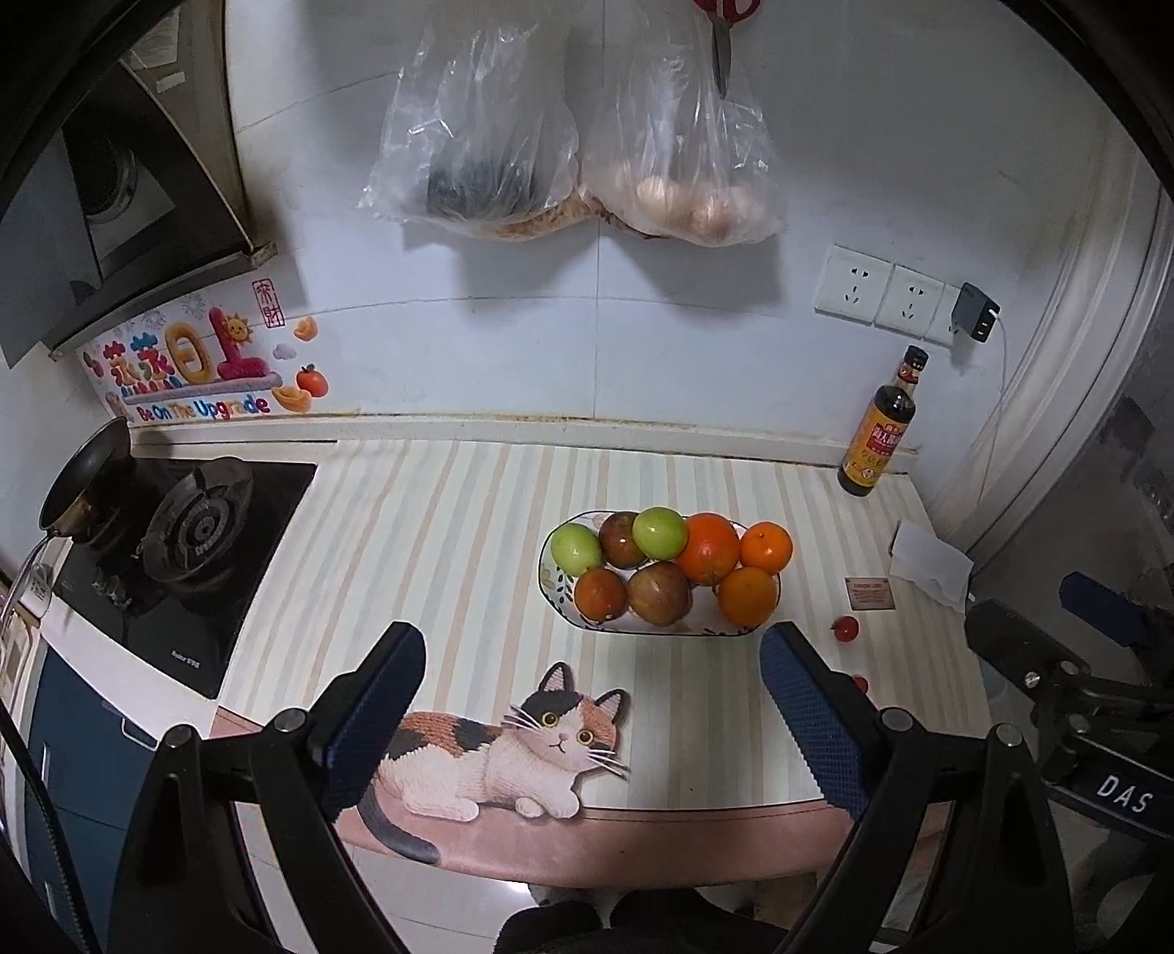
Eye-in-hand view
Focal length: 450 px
Tell me how wide the green fruit near [658, 531] is. I need it in centimeters.
Answer:
6
Estimate the distance from the camera to the printed cat. I need it in centimeters.
Answer:
37
Please compute the straight-line distance between the fruit plate near [703, 621] and the printed cat near [450, 766]. I need it in centimeters.
Answer:
31
